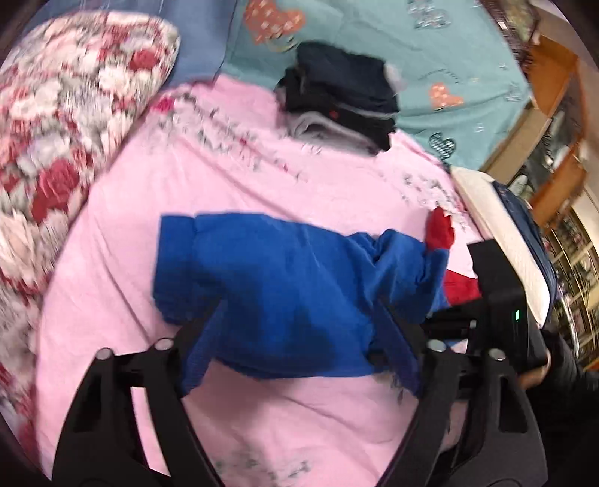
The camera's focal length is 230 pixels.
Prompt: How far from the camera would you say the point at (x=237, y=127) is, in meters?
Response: 0.355 meters

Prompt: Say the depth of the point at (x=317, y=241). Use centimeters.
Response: 25.0 centimeters

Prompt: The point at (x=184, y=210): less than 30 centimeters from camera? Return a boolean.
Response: true

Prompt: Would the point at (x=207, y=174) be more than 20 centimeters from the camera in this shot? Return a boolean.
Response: true

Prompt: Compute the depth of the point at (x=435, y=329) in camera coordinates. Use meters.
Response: 0.175 meters

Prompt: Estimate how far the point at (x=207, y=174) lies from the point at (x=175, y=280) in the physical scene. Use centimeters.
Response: 17.6 centimeters

